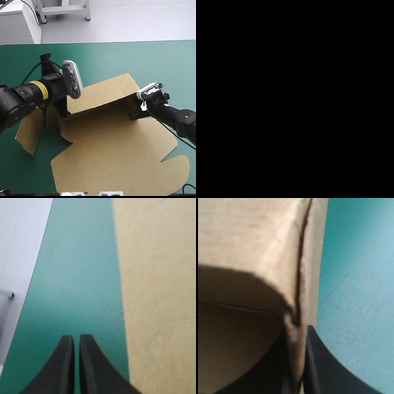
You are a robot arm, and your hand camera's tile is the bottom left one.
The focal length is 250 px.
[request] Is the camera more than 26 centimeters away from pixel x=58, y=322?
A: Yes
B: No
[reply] A
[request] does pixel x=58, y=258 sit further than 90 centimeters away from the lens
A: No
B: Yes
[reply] A
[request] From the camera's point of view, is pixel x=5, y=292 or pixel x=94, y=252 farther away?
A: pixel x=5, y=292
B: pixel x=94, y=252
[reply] A
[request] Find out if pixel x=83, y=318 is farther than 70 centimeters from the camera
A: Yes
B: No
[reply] B
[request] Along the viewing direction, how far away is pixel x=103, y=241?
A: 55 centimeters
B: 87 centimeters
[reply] A
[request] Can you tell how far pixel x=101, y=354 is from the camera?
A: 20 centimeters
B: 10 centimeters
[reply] B
